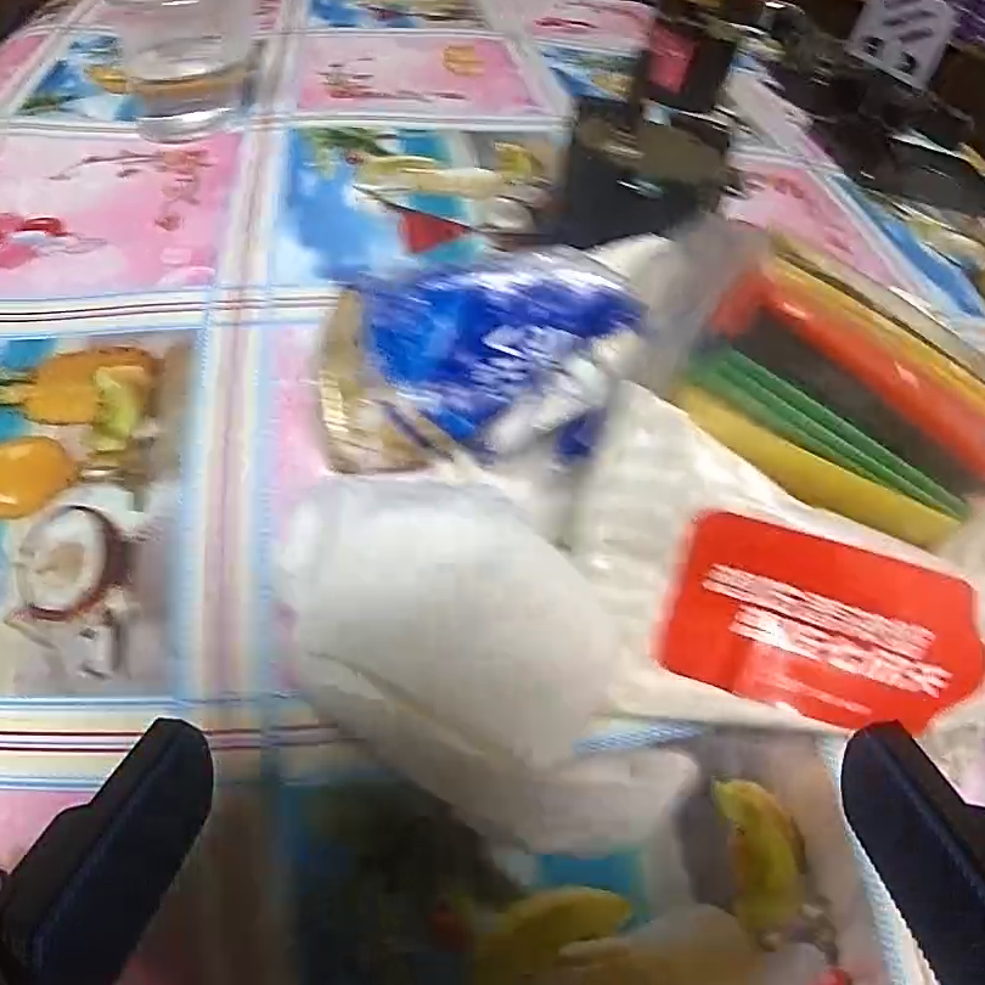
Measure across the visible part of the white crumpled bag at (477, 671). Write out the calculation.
Real size ≈ 5.6 cm
Edges: (398, 772), (569, 557)
Size in the image = √((569 − 398)² + (772 − 557)²) = 275 px
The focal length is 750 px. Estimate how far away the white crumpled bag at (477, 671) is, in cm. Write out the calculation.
Depth = focal length × real size ÷ size in the image = 750 × 5.6 ÷ 275 = 15.3 cm
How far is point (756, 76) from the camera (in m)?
0.488
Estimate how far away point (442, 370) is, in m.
0.185
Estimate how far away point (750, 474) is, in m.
0.155
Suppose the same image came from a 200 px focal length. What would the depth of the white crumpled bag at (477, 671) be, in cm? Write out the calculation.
Depth = focal length × real size ÷ size in the image = 200 × 5.6 ÷ 275 = 4.1 cm
